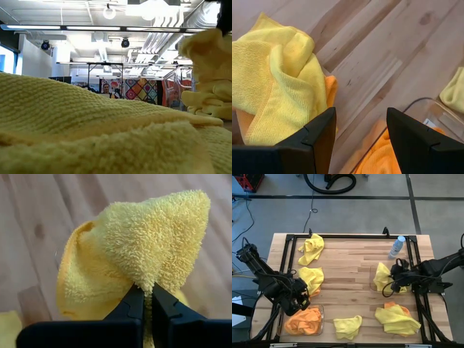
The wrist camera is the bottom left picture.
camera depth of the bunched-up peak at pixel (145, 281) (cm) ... 9.2
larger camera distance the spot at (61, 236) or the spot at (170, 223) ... spot at (61, 236)
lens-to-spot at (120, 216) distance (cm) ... 11.0
